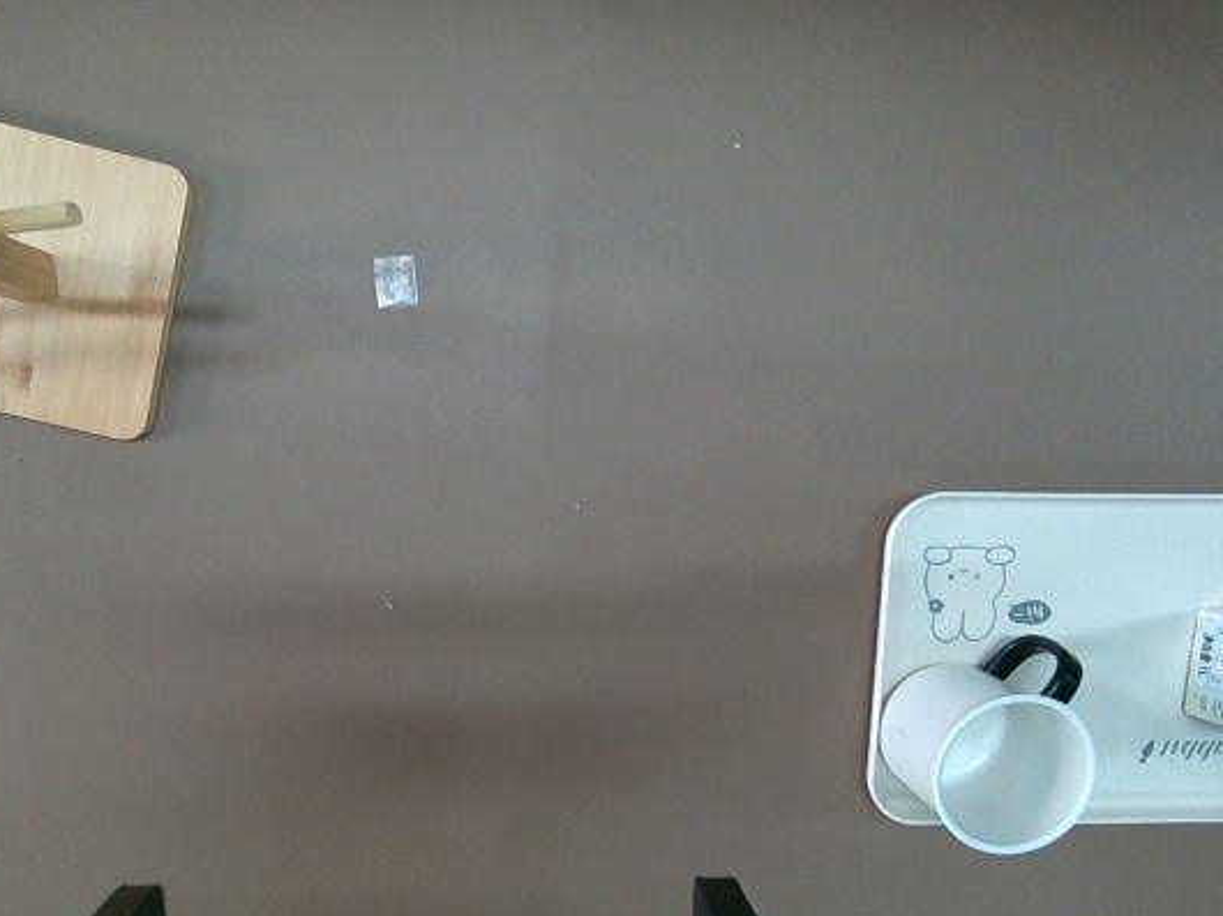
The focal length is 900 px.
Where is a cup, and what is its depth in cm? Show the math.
Pixel: (1000, 755)
Edge pixels: (967, 666), (1026, 850)
Size in the image = √((1026 - 967)² + (850 - 666)²) = 193 px
Physical size ≈ 11.1 cm
Depth = focal length × physical size / size in the image = 900 × 11.1 / 193 = 51.8 cm
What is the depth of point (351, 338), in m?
0.536
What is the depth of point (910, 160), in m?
0.531
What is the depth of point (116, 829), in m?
0.578
